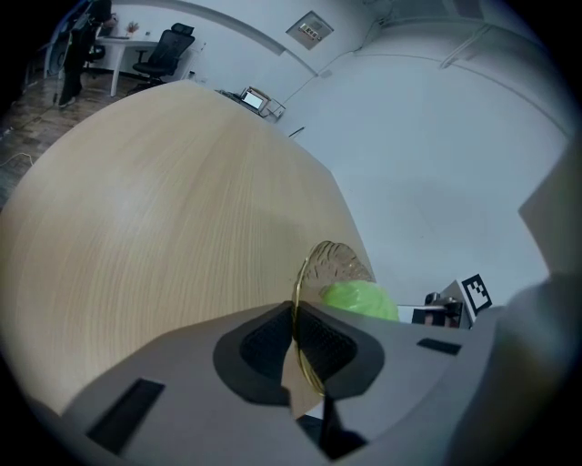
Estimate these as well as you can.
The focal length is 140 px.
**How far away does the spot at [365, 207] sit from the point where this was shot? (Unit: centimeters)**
67.8 cm

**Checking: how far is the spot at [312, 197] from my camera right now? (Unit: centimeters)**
49.2 cm

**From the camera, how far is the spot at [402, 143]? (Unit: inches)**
22.0 in

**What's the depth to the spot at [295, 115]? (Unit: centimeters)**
165.3 cm

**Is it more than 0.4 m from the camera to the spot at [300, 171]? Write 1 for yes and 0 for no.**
1

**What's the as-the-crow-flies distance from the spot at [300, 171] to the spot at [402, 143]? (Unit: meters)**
0.631 m

